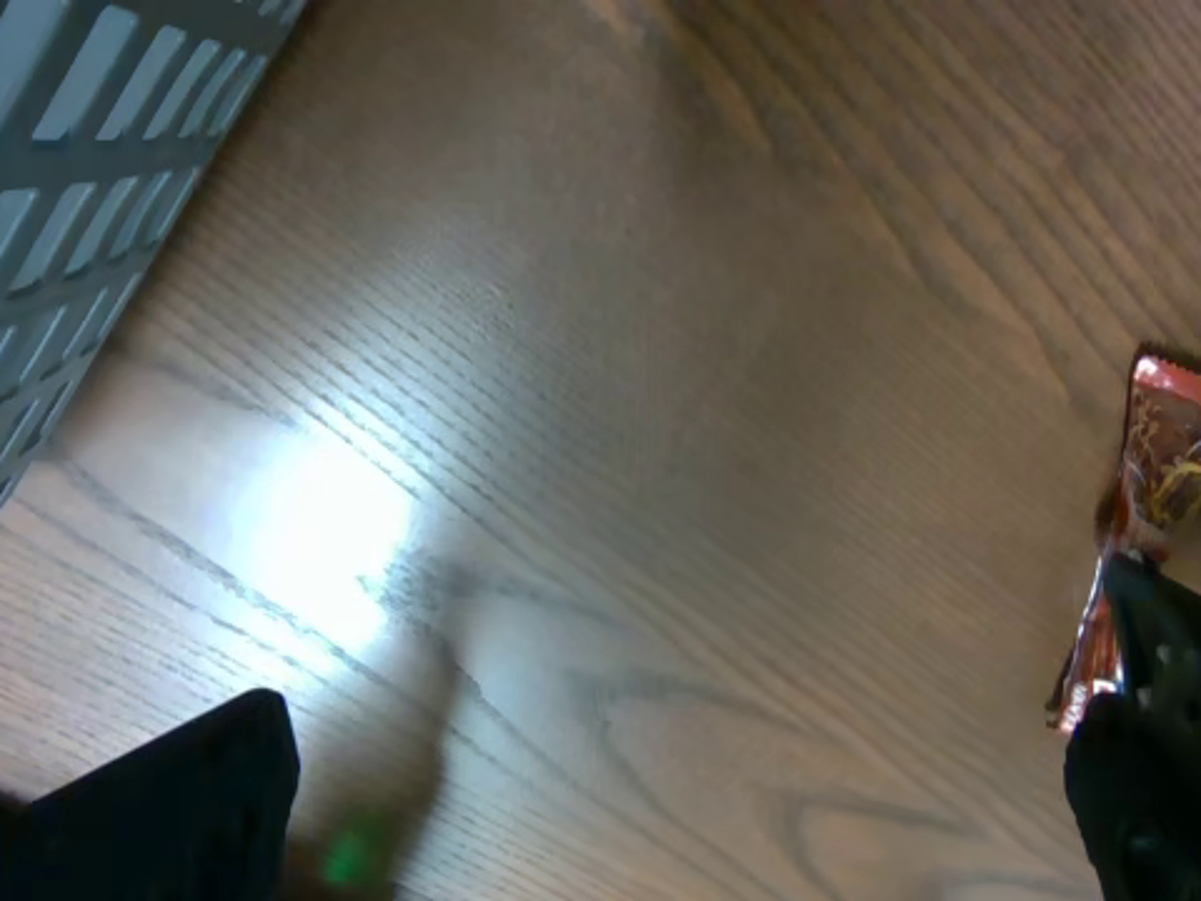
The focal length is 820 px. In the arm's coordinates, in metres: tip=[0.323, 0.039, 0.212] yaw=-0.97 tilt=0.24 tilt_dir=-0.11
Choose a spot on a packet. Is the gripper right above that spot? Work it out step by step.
Packet: pixel (1192, 421)
Spot straight below the gripper: (584, 380)
Gap right in the picture ~ 0.249 m
Gap up in the picture ~ -0.018 m
Picture right, in the arm's axes = (cos(yaw), sin(yaw)) = (cos(-0.97), sin(-0.97)) = (0.565, -0.825)
Picture up, in the arm's axes = (-sin(yaw), cos(yaw)) = (0.825, 0.565)
Move = gap right * picture right + gap up * picture up = 0.249 * (0.565, -0.825) + (-0.018) * (0.825, 0.565) = (0.126, -0.216) m
Target = tip + move = (0.323, 0.039) + (0.126, -0.216) = (0.449, -0.177) m
Length of the move = sqrt(0.126**2 + (-0.216)**2) = 0.250 m
Lined up (within 0.02 m)? 0.250 >= 0.02, so no
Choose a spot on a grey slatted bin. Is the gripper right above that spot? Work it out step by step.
Grey slatted bin: pixel (58, 103)
Spot straight below the gripper: (584, 380)
Gap right in the picture ~ -0.103 m
Gap up in the picture ~ 0.078 m
Picture right, in the arm's axes = (cos(yaw), sin(yaw)) = (cos(-0.97), sin(-0.97)) = (0.565, -0.825)
Picture up, in the arm's axes = (-sin(yaw), cos(yaw)) = (0.825, 0.565)
Move = gap right * picture right + gap up * picture up = -0.103 * (0.565, -0.825) + 0.078 * (0.825, 0.565) = (0.006, 0.129) m
Target = tip + move = (0.323, 0.039) + (0.006, 0.129) = (0.329, 0.168) m
Length of the move = sqrt(0.006**2 + 0.129**2) = 0.129 m
Lined up (within 0.02 m)? 0.129 >= 0.02, so no
